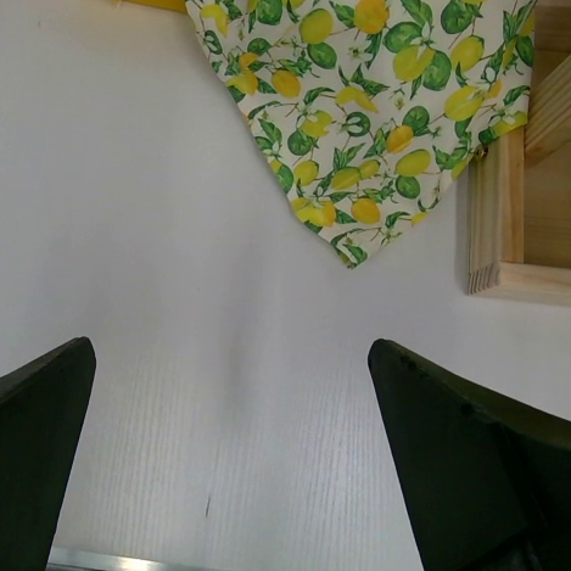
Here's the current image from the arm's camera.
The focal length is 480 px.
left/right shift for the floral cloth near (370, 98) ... Right by 8.9 centimeters
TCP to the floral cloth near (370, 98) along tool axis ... 22.9 centimeters
